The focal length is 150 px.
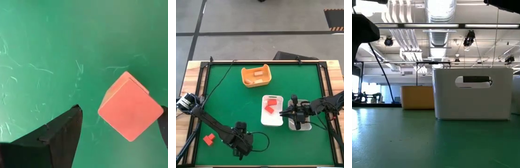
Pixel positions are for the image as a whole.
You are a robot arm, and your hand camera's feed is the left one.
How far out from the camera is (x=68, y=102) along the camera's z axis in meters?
0.196

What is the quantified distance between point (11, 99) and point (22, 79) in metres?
0.033

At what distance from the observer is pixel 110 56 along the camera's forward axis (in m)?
0.177

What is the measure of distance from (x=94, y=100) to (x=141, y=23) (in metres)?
0.106

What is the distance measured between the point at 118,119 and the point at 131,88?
0.072ft

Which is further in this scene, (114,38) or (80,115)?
(114,38)

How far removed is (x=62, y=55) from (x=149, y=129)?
0.141 metres

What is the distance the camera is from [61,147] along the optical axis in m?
0.072

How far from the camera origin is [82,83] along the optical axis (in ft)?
0.618

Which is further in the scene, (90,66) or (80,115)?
(90,66)

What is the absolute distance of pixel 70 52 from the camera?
186 mm

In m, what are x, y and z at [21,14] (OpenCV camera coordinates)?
(-0.072, -0.081, 0.190)

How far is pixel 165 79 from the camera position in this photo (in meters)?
0.169

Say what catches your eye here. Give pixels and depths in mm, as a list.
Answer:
- pale orange block (129, 112): 93 mm

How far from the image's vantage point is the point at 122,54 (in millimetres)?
174

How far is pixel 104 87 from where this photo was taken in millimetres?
184

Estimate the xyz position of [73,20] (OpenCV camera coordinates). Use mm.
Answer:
(-12, -73, 180)
